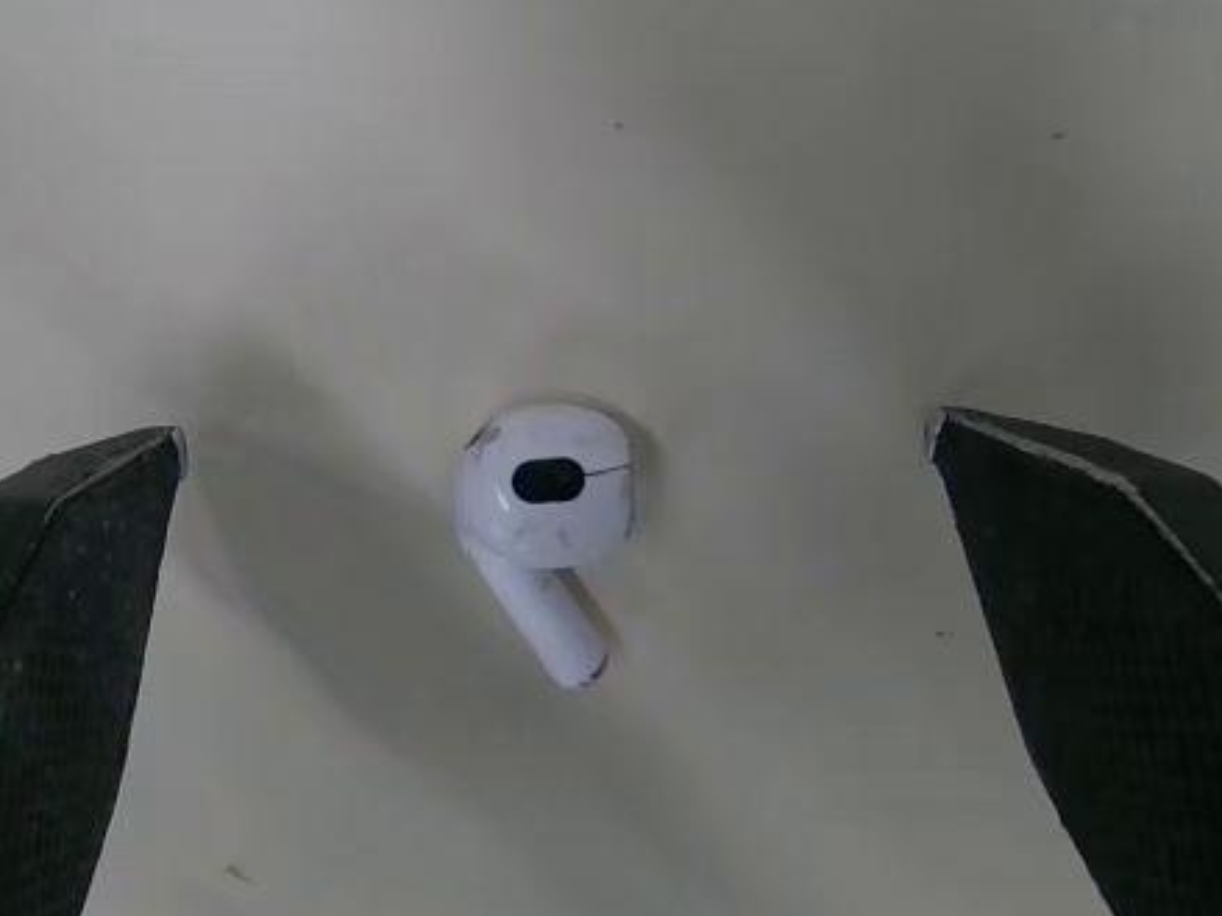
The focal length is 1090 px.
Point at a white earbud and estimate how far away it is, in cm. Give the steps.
Pixel: (544, 480)
Endpoints: (463, 547), (613, 547)
Apparent size = 613 - 463 = 150 px
Actual size ≈ 1.5 cm
Distance = focal length * actual size / apparent size = 1090 * 1.5 / 150 = 10.9 cm
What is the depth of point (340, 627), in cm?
11.7
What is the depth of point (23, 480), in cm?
8.2
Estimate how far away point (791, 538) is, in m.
0.11
